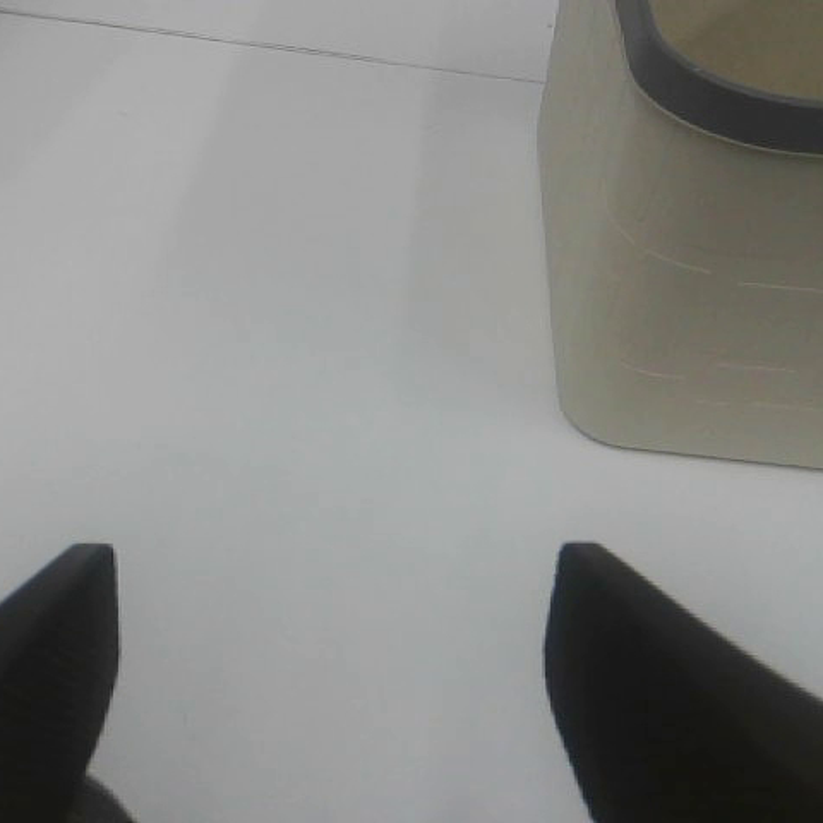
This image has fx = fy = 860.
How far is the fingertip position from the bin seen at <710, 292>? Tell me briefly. approx 11.3 in
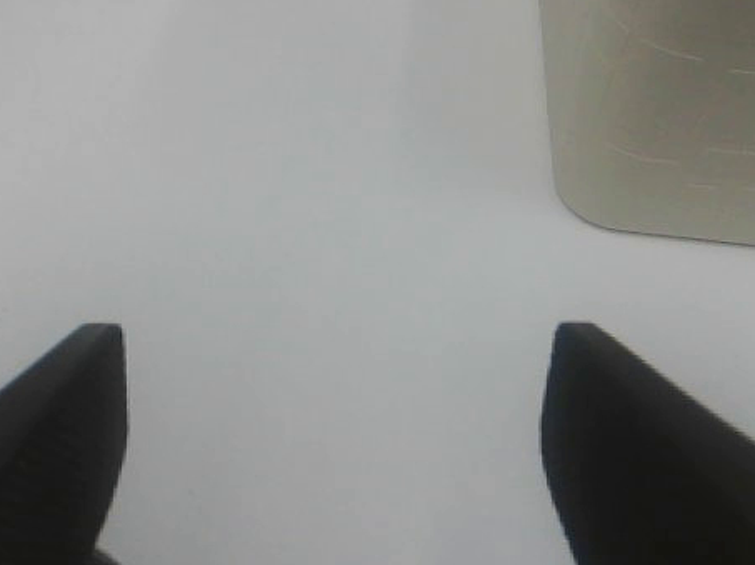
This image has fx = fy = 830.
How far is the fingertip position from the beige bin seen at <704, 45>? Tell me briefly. approx 10.9 in
